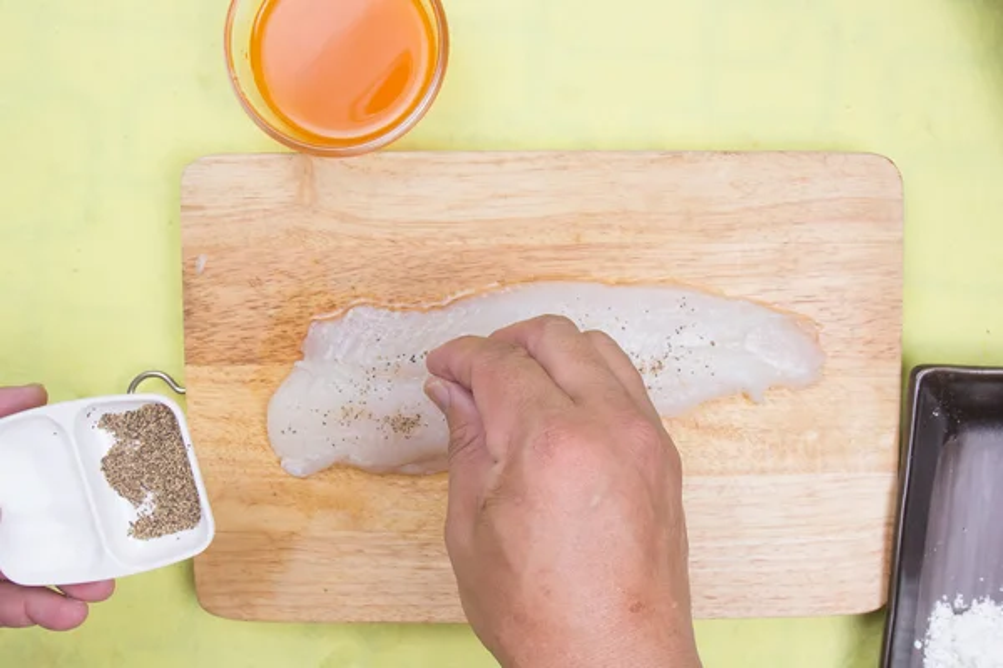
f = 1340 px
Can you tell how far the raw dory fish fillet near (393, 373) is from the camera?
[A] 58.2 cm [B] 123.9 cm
A
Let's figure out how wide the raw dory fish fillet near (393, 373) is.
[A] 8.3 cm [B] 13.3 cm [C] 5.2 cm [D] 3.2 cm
A
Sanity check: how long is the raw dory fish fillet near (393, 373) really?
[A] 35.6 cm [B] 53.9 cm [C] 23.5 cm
C
